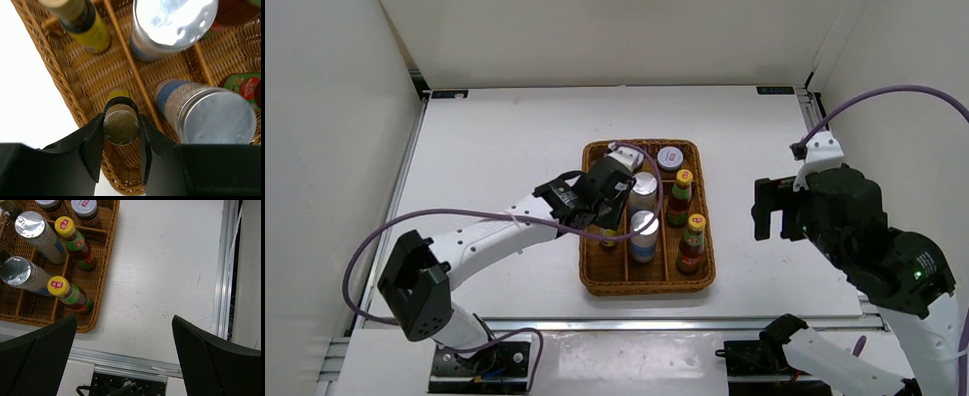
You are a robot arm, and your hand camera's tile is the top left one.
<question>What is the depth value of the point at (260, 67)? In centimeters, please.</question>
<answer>23.9 cm</answer>
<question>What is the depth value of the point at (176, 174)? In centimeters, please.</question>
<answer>4.3 cm</answer>
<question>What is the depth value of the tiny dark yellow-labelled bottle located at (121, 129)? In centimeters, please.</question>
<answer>12.8 cm</answer>
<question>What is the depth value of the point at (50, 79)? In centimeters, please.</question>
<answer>27.0 cm</answer>
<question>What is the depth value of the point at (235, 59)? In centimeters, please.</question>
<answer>26.2 cm</answer>
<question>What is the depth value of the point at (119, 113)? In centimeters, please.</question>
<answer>12.5 cm</answer>
